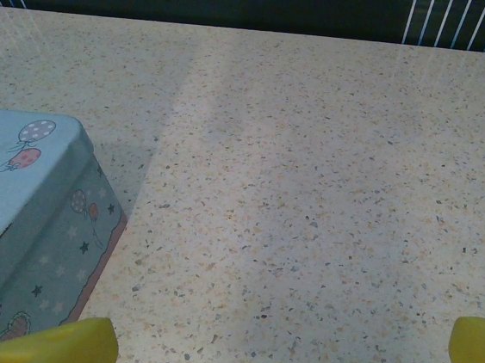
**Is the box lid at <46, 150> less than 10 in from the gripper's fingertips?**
Yes.

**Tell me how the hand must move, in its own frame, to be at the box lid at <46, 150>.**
4.2 in to the left, 1.2 in up and 3.1 in forward.

